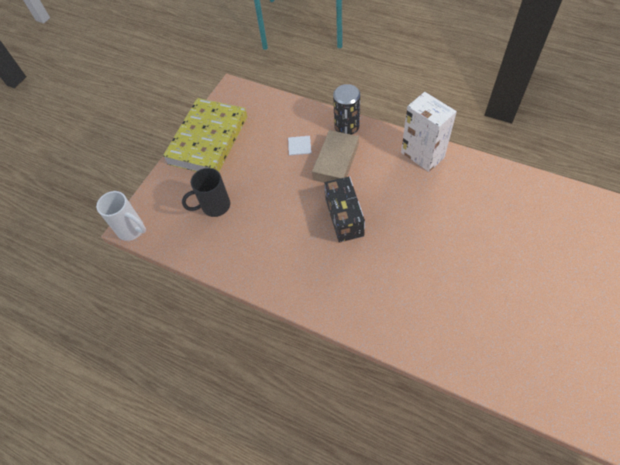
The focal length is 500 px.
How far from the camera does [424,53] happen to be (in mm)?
2476

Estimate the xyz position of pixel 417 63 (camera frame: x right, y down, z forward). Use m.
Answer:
(0.520, -0.816, 2.441)

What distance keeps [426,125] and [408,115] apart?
0.05 meters

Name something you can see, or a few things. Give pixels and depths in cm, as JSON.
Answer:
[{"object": "book", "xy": [205, 136], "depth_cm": 130.0}, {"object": "box", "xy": [344, 209], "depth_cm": 111.3}, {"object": "mug", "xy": [122, 218], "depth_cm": 112.4}]

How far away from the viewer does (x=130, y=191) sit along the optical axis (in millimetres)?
2169

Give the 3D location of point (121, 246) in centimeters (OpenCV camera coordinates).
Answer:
(-44.6, 3.2, 119.2)

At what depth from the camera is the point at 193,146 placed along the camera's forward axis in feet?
4.21

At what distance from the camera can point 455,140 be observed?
2.19m

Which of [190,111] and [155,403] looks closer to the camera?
[190,111]

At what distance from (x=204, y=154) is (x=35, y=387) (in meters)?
1.13

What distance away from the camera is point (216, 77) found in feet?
8.17

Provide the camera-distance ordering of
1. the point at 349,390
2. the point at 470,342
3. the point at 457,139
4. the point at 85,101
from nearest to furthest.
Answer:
the point at 470,342 → the point at 349,390 → the point at 457,139 → the point at 85,101

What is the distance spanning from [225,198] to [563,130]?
1.67 metres

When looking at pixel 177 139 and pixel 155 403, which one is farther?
pixel 155 403

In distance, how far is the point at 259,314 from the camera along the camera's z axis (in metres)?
1.85

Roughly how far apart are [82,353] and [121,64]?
4.952ft

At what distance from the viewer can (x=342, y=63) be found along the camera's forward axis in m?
2.48

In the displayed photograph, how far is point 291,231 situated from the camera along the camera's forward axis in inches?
46.40
